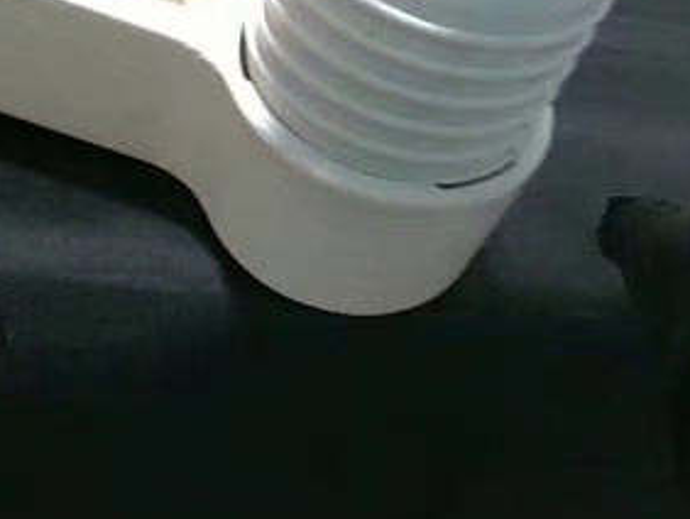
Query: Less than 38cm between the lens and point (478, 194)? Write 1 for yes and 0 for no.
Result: 1
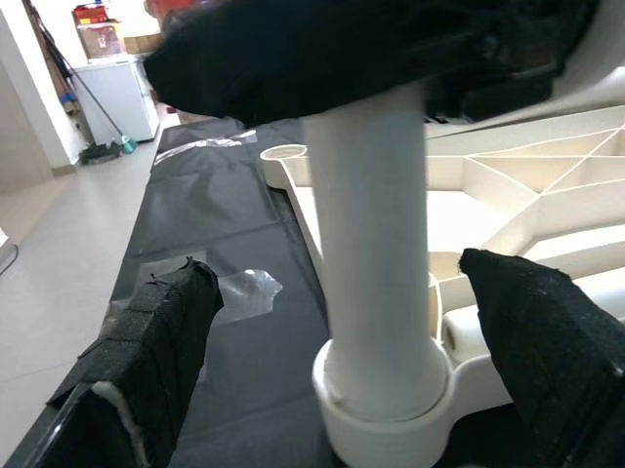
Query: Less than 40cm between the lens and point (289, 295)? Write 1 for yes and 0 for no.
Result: 1
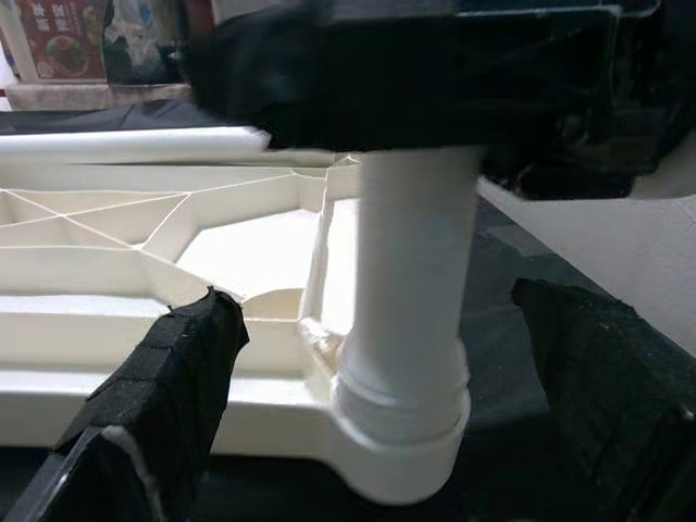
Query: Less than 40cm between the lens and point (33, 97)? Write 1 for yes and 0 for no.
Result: 0
